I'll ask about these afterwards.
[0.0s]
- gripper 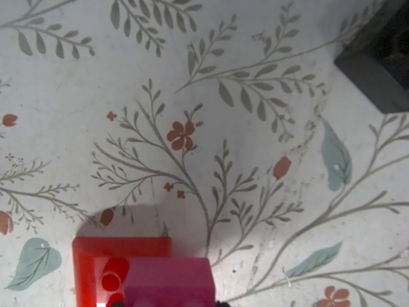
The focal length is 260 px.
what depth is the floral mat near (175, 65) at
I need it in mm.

116 millimeters

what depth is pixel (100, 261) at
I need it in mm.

106 millimeters

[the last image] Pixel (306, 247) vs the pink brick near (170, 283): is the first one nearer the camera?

no

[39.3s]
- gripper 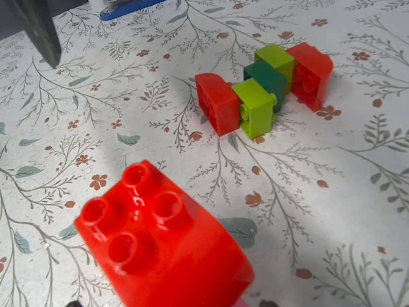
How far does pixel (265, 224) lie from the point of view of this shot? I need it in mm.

172 millimeters

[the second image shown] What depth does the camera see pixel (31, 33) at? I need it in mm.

117 millimeters

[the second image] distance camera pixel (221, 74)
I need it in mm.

288 millimeters

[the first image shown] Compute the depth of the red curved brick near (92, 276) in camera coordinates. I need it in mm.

107 millimeters

